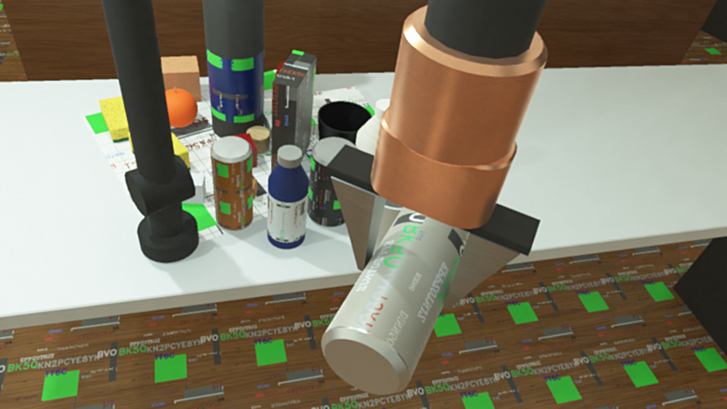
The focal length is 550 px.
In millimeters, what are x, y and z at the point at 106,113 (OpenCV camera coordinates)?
(-418, -149, 902)

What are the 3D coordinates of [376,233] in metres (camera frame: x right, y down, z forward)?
(0.008, 0.018, 0.337)

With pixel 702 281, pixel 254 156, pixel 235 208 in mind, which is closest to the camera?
pixel 235 208

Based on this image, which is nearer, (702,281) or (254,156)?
(254,156)

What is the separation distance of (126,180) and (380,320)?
0.492m

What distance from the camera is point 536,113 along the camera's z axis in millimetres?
1121

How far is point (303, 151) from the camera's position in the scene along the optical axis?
918mm

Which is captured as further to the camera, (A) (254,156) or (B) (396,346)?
(A) (254,156)

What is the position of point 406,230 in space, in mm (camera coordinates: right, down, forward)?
(27, 16, 347)

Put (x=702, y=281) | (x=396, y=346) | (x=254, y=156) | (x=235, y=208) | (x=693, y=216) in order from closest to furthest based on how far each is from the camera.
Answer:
(x=396, y=346), (x=235, y=208), (x=254, y=156), (x=693, y=216), (x=702, y=281)

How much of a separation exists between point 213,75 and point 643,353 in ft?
4.722

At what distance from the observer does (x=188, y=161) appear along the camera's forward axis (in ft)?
2.809

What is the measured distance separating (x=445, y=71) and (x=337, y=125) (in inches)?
26.77

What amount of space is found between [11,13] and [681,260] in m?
2.061

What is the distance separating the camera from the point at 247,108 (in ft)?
2.938

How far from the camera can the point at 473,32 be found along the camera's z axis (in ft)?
0.685

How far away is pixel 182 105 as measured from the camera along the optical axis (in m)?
0.905

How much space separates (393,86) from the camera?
24.7cm

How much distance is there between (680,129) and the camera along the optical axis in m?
1.146

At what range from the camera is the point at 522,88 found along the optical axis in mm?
221

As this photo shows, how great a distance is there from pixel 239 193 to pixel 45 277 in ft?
0.858

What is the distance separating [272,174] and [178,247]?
15.4 cm

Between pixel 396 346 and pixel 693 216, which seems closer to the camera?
pixel 396 346
